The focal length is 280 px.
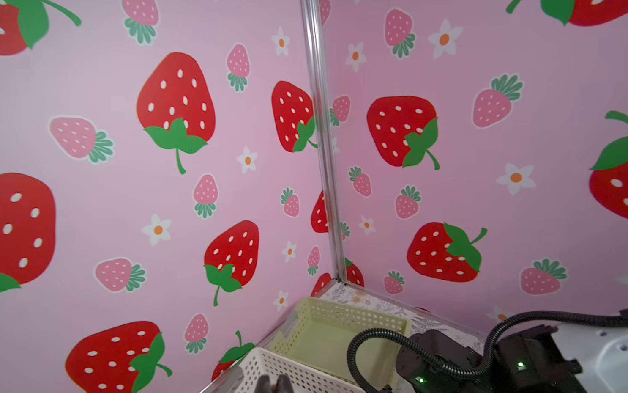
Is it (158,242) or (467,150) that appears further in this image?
(467,150)

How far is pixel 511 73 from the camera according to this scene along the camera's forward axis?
0.601 meters

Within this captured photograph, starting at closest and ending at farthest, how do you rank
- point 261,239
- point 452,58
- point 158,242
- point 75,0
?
point 75,0 → point 158,242 → point 452,58 → point 261,239

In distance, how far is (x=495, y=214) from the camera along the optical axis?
690 mm

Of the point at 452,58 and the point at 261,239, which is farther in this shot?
the point at 261,239

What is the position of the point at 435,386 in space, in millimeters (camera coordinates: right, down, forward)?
(138, 206, 330)

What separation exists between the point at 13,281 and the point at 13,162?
0.603 feet

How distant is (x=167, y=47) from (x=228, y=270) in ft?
1.606

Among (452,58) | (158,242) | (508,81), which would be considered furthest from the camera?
(452,58)

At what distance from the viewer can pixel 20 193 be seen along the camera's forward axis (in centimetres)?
39.6

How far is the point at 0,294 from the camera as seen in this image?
0.378 metres

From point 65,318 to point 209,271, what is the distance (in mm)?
297

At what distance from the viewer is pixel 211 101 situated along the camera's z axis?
634mm

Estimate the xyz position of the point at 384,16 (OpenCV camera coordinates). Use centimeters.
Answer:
(14.8, -37.3, 70.9)

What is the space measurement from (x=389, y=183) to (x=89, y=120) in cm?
71.2

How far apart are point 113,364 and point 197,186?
39.4cm

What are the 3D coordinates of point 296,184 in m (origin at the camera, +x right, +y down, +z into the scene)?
(-0.063, -0.029, 0.868)

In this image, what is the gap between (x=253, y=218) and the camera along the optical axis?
758 millimetres

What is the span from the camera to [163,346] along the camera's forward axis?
587 millimetres

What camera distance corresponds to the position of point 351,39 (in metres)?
0.774

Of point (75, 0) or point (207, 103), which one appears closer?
point (75, 0)

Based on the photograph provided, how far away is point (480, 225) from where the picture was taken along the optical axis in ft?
2.350

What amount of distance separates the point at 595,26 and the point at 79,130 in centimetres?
84.0
